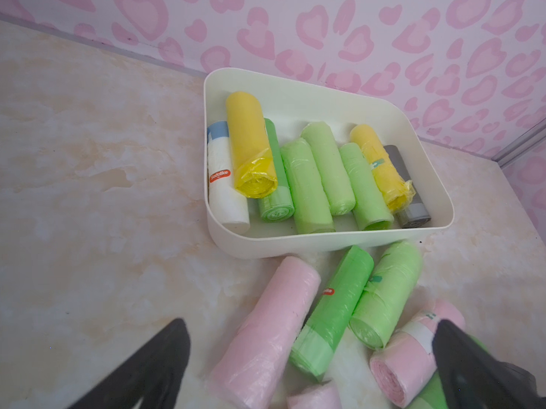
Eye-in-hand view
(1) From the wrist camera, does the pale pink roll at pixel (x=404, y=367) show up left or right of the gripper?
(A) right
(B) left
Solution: (A)
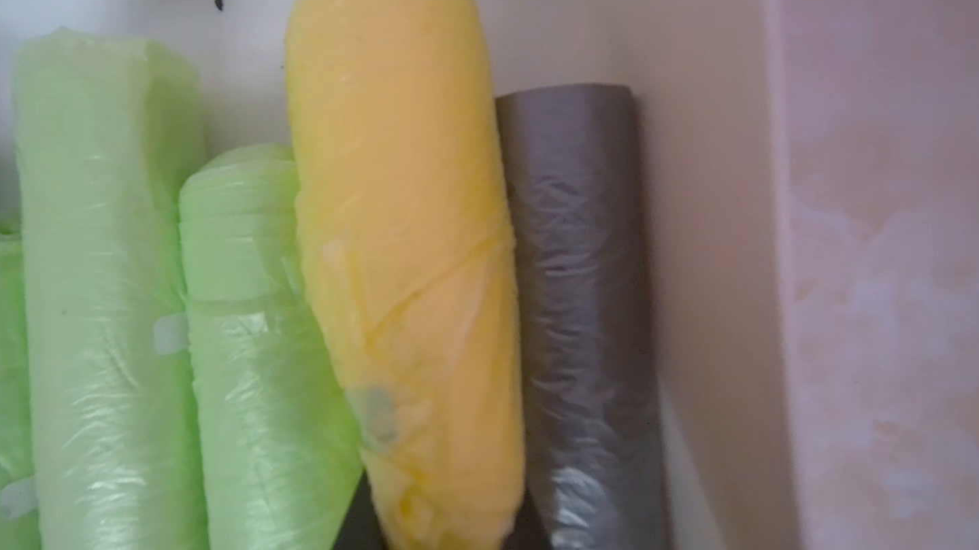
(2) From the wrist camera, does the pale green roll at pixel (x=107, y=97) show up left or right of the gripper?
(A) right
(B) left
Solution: (B)
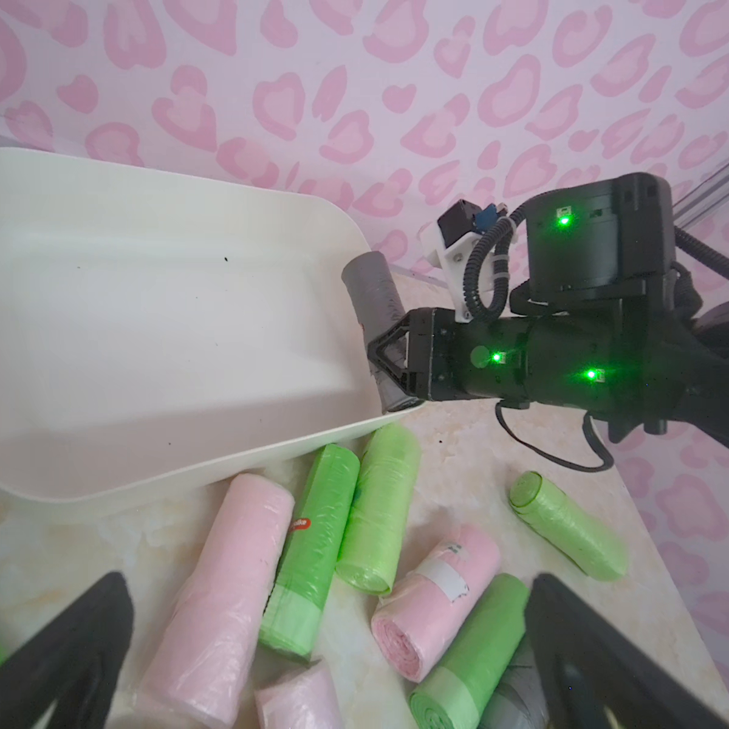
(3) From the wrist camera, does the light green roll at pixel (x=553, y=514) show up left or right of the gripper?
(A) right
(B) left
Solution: (A)
